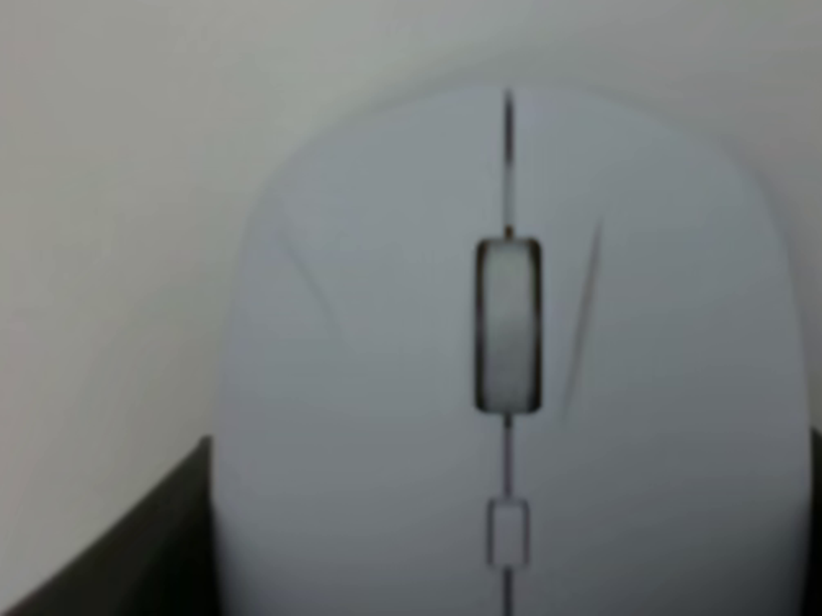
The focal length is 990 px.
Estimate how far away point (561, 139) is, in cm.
10.4
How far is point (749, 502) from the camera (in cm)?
10.2
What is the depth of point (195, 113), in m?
0.121
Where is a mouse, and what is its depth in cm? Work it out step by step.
Location: (476, 437)
Endpoints: (224, 350), (801, 350)
Span in pixels = 801 − 224 = 577 px
Actual span ≈ 5.9 cm
Distance from the camera = focal length × actual span / span in pixels = 990 × 5.9 / 577 = 10.1 cm
